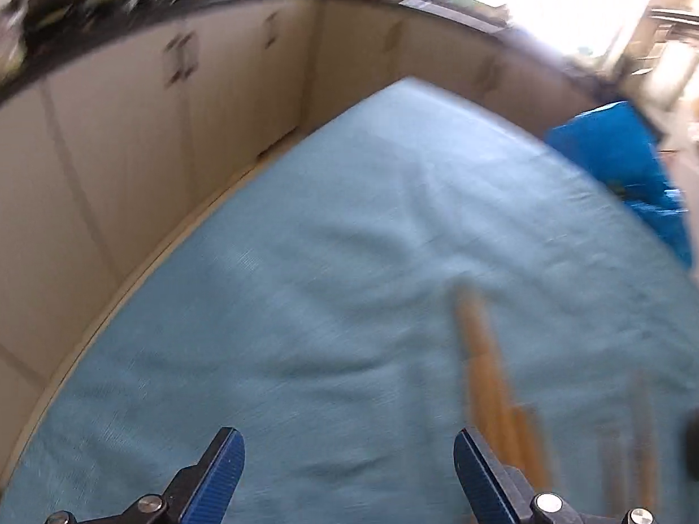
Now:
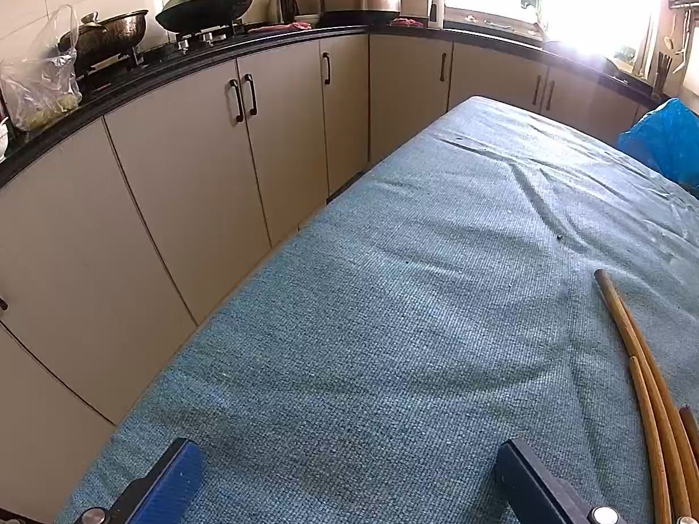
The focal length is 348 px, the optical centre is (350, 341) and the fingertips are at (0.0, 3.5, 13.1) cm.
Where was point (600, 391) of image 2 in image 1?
[432, 385]
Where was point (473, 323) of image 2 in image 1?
[323, 320]
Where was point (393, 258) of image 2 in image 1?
[266, 260]
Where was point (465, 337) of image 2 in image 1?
[313, 333]
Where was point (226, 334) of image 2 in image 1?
[127, 324]
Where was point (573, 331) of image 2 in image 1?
[418, 330]
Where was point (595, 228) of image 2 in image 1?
[479, 228]
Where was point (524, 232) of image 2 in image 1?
[397, 233]
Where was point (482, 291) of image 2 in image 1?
[340, 291]
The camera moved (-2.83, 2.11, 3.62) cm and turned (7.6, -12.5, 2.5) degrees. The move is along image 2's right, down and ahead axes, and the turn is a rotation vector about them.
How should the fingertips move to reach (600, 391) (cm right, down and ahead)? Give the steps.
Match in image 1: (432, 385)
Lens distortion: too large to triangulate
Estimated depth ≈ 12.3 cm
Right of the camera ≈ 11.0 cm
Down from the camera ≈ 2.2 cm
Offset = (right, down, depth) - fingertips = (11.0, 2.2, 12.3) - (0.0, 3.5, 13.1) = (11.0, -1.3, -0.8) cm
Would the fingertips close on that exact spot? no
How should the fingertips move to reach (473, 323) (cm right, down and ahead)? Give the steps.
Match in image 1: (323, 320)
Lens distortion: too large to triangulate
Estimated depth ≈ 14.5 cm
Right of the camera ≈ 5.4 cm
Down from the camera ≈ -0.8 cm
Offset = (right, down, depth) - fingertips = (5.4, -0.8, 14.5) - (0.0, 3.5, 13.1) = (5.4, -4.3, 1.4) cm
Would the fingertips close on that exact spot? no
